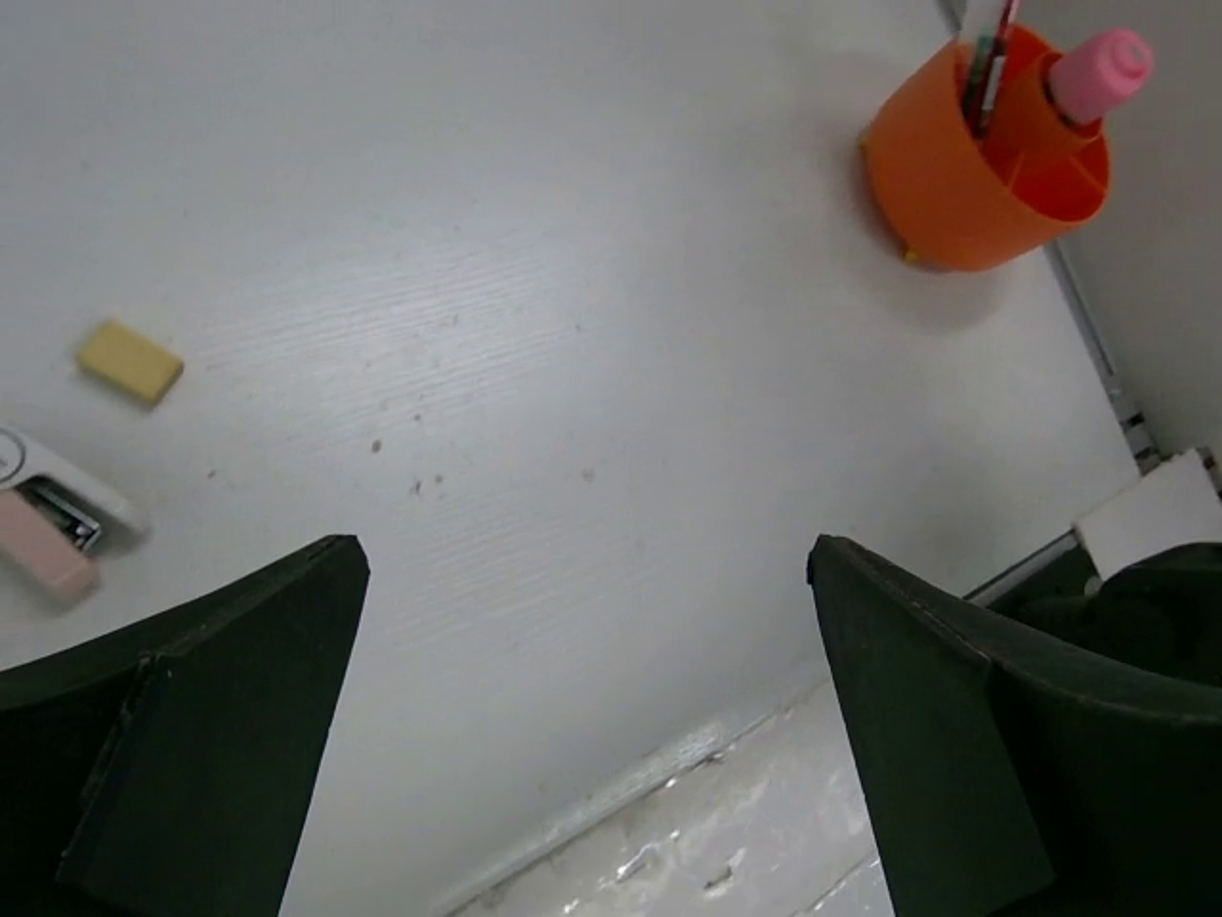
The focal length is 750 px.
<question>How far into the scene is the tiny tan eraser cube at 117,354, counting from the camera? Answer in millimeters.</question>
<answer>303 mm</answer>
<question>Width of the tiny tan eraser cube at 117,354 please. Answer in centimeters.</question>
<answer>2.3 cm</answer>
